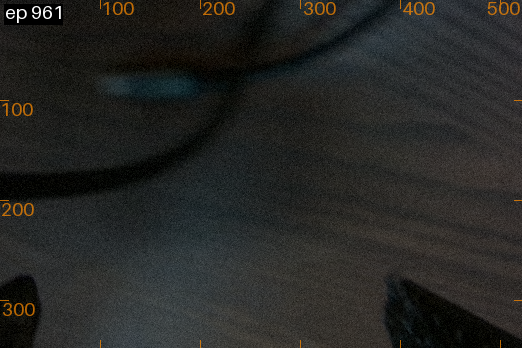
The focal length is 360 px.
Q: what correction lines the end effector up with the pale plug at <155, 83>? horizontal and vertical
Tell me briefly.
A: Just 0.7 in to the left and 1.8 in up.
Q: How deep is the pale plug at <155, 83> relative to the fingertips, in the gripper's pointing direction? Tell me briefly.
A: Around 1.8 in forward.
